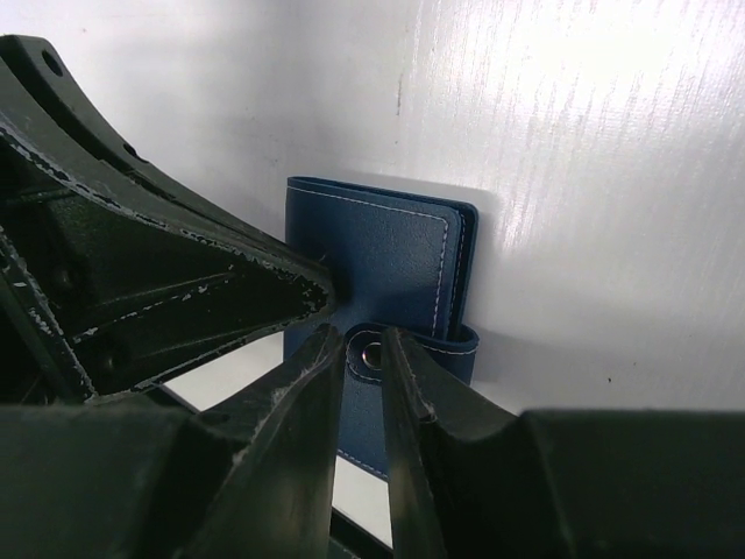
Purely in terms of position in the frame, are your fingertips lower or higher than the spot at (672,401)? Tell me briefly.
The fingertips are higher in the frame.
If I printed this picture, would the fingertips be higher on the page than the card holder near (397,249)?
No.
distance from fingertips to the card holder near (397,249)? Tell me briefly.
Distance is 1.2 in.
